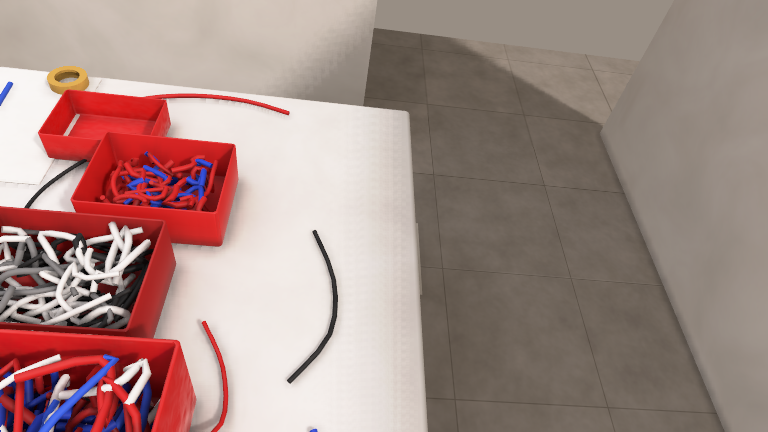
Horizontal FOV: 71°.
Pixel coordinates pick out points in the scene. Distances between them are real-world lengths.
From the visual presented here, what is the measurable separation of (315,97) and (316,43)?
291mm

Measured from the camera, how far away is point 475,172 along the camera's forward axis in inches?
112.32

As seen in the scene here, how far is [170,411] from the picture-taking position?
89.7cm

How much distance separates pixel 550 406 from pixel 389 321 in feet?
3.531

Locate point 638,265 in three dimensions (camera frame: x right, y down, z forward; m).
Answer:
(1.214, 0.236, 2.573)

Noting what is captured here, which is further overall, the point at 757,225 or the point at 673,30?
the point at 673,30

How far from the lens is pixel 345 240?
4.687ft

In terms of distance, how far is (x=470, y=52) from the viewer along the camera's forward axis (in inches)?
143.89

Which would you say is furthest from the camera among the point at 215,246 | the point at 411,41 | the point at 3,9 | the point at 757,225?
the point at 411,41

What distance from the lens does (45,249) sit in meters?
1.115

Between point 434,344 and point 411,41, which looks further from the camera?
point 411,41

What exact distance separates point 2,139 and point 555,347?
6.692 feet

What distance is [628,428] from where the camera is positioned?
6.622 feet

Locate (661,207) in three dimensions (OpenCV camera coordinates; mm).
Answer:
(1326, -41, 2577)

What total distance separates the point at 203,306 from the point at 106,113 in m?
0.746

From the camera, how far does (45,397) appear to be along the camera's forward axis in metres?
0.923

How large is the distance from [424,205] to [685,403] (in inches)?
53.78

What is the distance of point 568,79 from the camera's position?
11.806ft

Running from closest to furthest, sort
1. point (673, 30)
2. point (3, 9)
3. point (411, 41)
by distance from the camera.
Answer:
point (3, 9)
point (673, 30)
point (411, 41)

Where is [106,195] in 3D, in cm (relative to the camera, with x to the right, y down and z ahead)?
(-72.6, -5.4, 141.1)

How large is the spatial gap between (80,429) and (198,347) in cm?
31.2

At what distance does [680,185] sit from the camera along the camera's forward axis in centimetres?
245.2

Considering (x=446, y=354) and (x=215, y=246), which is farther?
(x=446, y=354)
